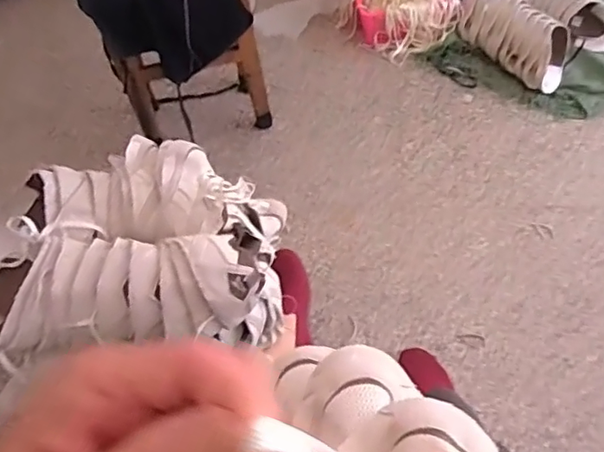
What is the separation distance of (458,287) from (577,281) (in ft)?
0.782

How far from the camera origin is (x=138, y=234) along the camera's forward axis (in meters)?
0.790

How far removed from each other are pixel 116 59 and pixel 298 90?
0.502 m

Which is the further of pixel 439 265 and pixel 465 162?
pixel 465 162

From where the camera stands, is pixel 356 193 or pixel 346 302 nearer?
pixel 346 302

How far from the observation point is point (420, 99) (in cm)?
139.3

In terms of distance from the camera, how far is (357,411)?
426mm

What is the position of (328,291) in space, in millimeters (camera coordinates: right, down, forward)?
(54, 130, 1063)

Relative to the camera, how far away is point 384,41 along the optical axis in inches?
60.16

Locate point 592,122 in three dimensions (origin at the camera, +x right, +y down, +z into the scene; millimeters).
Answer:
(743, -265, 1301)

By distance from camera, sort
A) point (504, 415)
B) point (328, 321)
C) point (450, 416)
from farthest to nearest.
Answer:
point (328, 321), point (504, 415), point (450, 416)

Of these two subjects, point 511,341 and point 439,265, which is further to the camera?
point 439,265

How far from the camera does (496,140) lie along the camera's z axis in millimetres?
1289

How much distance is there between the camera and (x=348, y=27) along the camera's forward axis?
1627 mm

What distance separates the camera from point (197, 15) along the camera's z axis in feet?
3.647

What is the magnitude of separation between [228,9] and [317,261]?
1.814 feet

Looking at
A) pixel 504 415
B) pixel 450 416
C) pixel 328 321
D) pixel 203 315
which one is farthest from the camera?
pixel 328 321

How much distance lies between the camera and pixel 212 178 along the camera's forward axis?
0.809 m

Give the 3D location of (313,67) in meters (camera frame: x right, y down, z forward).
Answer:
(0.035, -0.460, 1.529)

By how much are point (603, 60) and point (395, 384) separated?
4.526ft

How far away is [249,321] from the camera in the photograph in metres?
0.830

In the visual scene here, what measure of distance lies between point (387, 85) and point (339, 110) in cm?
16.2

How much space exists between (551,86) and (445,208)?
1.714ft
